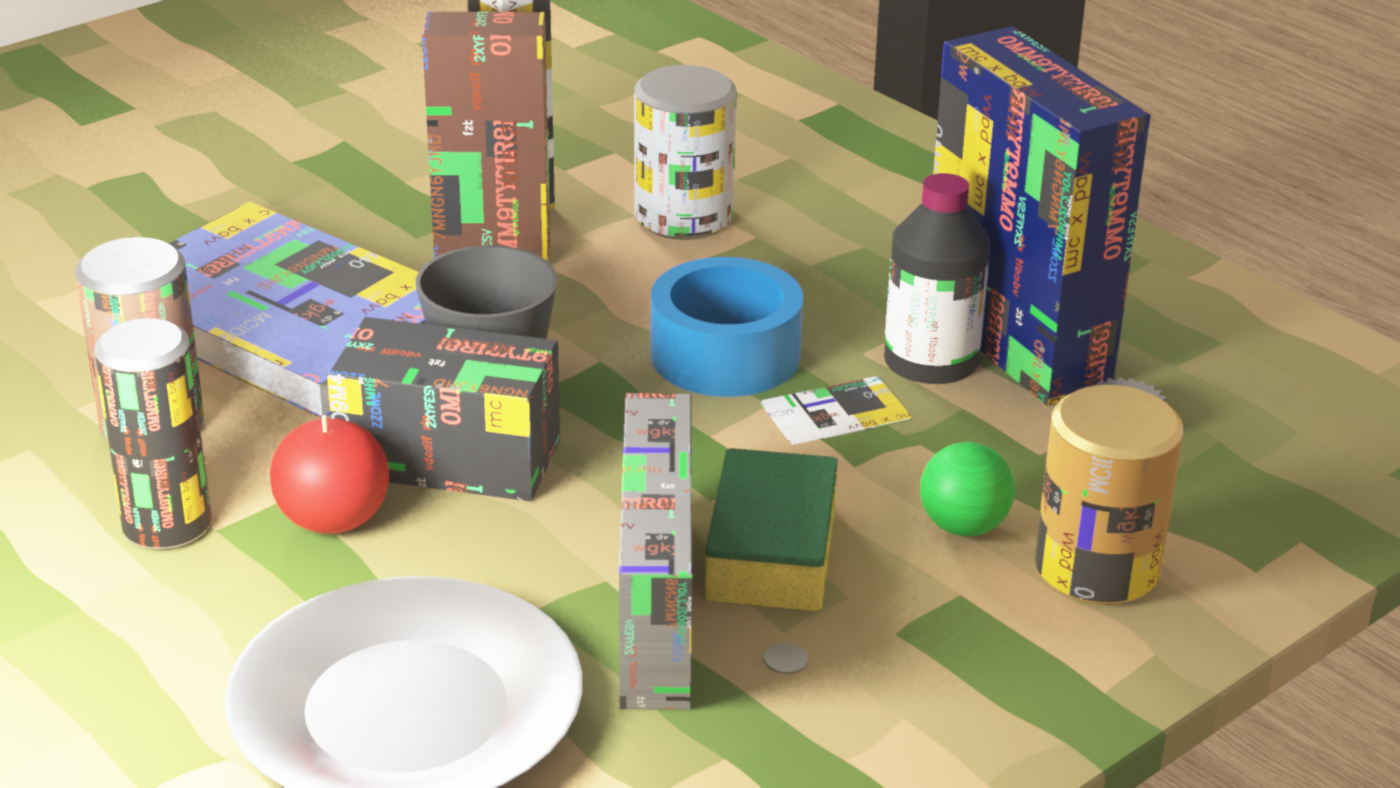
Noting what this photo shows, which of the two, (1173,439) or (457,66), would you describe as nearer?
(1173,439)

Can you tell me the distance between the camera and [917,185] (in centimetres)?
175.8

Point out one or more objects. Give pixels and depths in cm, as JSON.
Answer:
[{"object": "can", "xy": [684, 151], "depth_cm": 163.6}, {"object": "card", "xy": [835, 410], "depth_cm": 149.2}]

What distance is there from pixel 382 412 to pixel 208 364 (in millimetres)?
197

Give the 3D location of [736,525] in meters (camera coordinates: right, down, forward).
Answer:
(0.021, 0.076, 1.322)

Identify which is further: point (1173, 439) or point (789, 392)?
point (789, 392)

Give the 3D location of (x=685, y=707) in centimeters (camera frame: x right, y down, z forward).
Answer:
(-0.8, 17.1, 124.3)

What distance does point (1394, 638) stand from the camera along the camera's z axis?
8.412ft

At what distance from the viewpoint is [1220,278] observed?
1.646 metres

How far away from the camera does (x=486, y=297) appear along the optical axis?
1.524 metres

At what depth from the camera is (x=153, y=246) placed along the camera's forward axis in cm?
141.5

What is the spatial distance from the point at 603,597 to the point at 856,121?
0.649 metres

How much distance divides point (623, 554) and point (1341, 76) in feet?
9.468

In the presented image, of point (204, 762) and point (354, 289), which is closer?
point (204, 762)

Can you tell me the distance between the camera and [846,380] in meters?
1.524

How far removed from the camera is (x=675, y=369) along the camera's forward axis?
59.39 inches

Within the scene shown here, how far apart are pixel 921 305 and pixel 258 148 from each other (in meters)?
0.592

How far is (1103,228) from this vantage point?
4.733 feet
